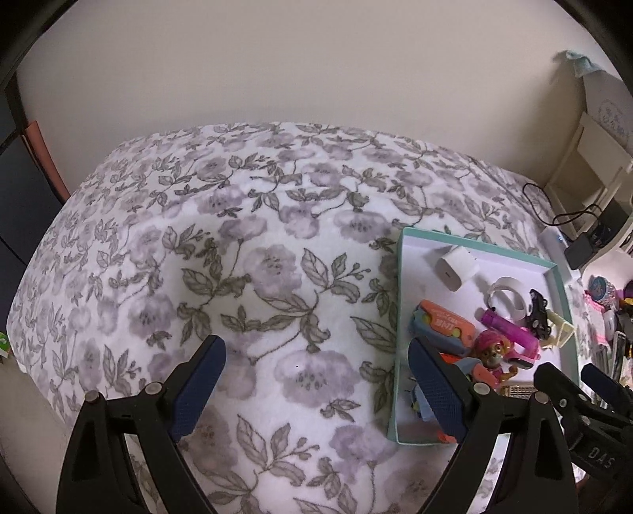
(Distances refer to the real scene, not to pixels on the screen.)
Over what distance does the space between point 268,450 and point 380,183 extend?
0.374 m

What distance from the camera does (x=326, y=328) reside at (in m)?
0.240

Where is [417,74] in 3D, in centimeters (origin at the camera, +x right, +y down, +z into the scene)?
(21.0, -40.7, 34.4)

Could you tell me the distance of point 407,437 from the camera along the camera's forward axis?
6.97 inches

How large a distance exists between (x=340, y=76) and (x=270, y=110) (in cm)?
18.2

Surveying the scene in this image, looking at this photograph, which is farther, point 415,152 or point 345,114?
point 345,114

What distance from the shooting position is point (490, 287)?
0.245 m

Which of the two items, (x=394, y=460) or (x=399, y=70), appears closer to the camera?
(x=394, y=460)

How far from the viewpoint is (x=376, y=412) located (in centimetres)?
19.4

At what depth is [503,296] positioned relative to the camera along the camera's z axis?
0.779 feet

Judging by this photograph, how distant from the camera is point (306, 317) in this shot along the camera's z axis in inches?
9.67

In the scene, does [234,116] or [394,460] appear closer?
[394,460]

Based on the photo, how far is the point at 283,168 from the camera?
374 mm

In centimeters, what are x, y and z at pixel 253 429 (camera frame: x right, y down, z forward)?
(-5.7, 14.6, 18.4)

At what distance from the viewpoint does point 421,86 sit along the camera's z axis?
36.4 cm

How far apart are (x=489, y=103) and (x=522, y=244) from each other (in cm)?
33.7

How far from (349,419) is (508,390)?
175 mm

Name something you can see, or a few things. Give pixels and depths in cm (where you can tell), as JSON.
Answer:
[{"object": "flowered blanket", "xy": [245, 245], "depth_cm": 29.2}, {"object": "green-rimmed tray", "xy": [403, 300]}]
